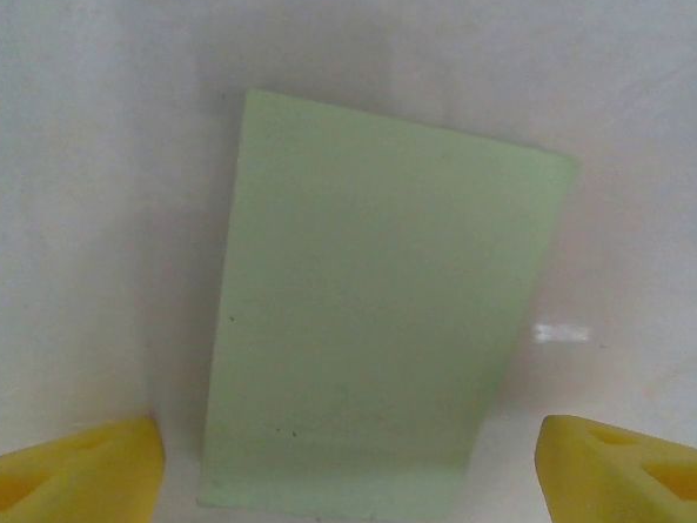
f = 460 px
Estimate how far the spot at (188, 307) lies from the spot at (245, 75) in the physical scene. A rough figure will do. Don't use digits.
=> Four centimetres.
How far do you reckon the spot at (292, 198) is from the spot at (364, 373)? A rough figure will do. Don't use digits.
=> Three centimetres.
distance camera the spot at (348, 364)
A rough figure will do. Don't use digits.
=> Eight centimetres.
